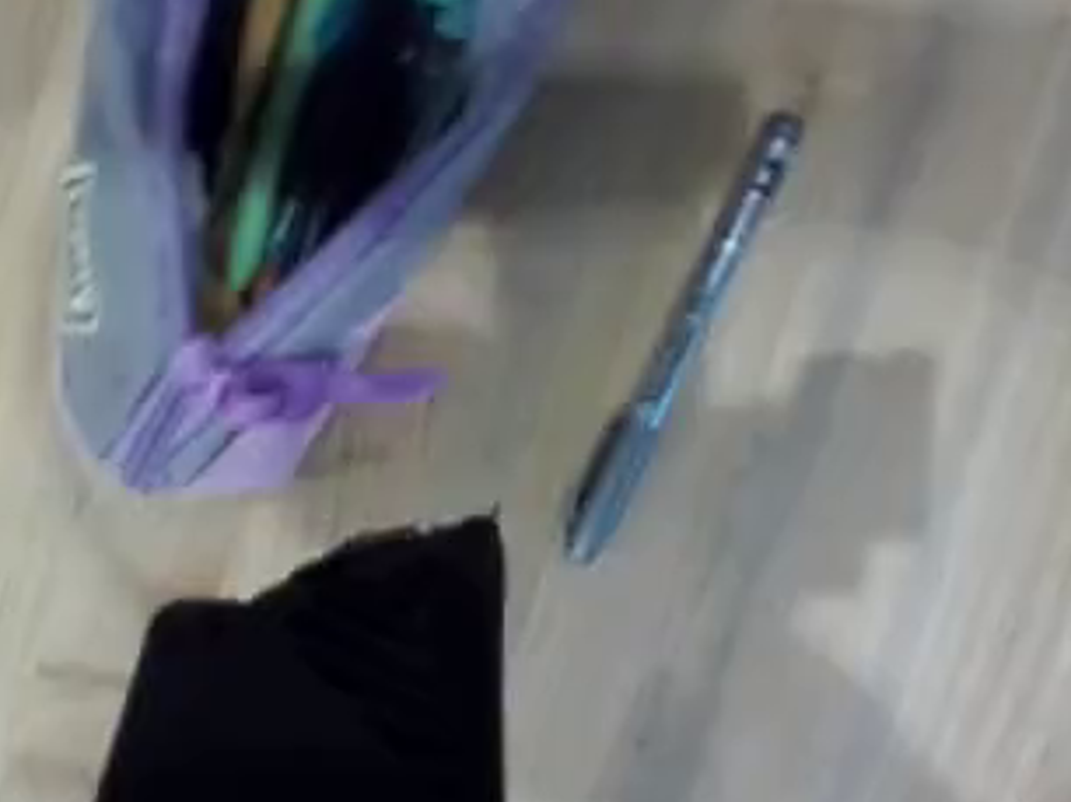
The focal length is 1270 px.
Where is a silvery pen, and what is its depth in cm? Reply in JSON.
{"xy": [677, 341], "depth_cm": 37.8}
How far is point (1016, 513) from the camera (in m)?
0.40
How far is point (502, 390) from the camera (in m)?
0.38
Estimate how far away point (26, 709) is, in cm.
38.8
